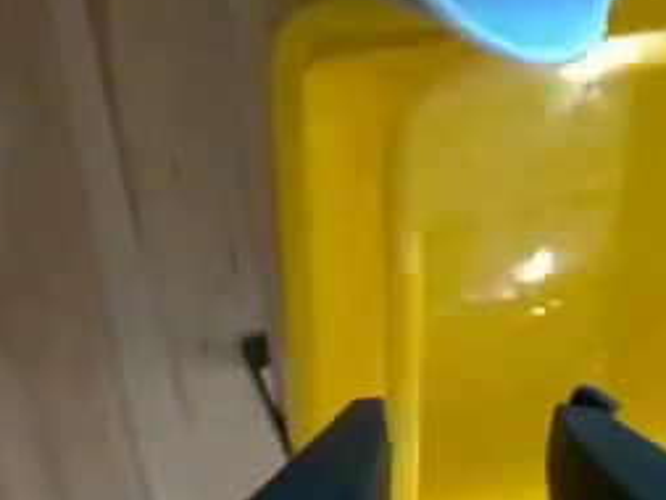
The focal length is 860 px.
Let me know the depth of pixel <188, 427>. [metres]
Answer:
Approximately 0.272 m
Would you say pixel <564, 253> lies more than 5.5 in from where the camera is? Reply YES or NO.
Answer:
YES
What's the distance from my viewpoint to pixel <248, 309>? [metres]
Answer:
Approximately 0.265 m
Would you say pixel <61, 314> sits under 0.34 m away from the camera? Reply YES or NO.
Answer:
YES
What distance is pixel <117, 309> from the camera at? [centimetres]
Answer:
Approximately 25.0 cm
